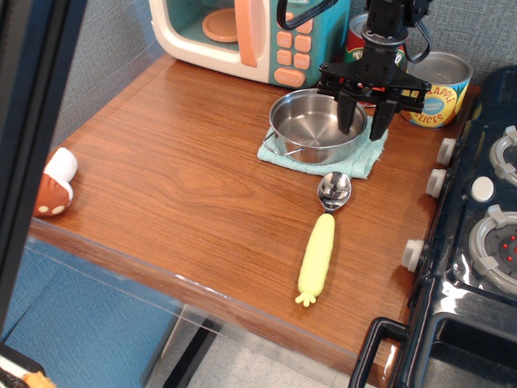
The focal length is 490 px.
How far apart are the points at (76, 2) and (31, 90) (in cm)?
3.1
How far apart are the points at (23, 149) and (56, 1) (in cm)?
4.8
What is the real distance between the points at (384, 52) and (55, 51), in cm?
33.2
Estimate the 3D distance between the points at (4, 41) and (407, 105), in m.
0.386
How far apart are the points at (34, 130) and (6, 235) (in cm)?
3.8
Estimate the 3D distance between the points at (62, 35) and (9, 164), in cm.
4.4
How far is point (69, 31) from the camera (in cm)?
15.5
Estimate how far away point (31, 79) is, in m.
0.151
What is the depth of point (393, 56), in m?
0.427
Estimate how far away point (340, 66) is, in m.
0.466
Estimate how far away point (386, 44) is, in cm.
41.1
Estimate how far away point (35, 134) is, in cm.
16.0
